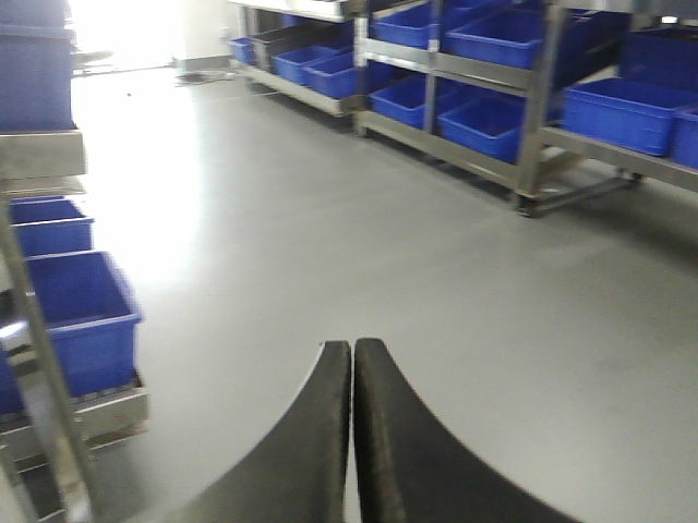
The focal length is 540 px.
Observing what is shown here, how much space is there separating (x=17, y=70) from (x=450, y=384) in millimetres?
1162

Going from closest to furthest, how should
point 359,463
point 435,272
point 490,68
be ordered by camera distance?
point 359,463
point 435,272
point 490,68

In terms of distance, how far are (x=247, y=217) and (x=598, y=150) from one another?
56.46 inches

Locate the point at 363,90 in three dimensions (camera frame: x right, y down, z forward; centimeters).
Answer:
(10.3, -94.5, 332.8)

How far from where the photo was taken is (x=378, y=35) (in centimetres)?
303.7

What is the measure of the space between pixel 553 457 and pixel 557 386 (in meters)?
0.24

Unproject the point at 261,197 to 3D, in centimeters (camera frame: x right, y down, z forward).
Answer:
(-41.0, -22.2, 257.8)

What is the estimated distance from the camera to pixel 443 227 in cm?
225.8

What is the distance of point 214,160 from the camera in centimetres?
306.4

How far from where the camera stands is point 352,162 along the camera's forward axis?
2.98m

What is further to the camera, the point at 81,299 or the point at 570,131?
the point at 570,131

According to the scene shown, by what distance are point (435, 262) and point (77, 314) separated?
119.2 centimetres

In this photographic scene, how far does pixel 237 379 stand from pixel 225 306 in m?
0.36

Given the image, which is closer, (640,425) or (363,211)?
(640,425)

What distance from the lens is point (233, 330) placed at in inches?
65.34

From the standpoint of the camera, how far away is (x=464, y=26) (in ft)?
8.17

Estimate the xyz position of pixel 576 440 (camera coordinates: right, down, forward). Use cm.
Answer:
(52.8, 45.4, 125.2)

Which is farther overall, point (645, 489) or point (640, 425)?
point (640, 425)

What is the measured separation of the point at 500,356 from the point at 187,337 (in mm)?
917

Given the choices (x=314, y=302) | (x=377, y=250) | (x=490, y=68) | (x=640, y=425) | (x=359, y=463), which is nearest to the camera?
(x=359, y=463)

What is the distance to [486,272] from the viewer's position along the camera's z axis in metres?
1.92

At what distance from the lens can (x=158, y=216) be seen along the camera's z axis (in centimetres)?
241.7

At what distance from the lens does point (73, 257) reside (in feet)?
4.31
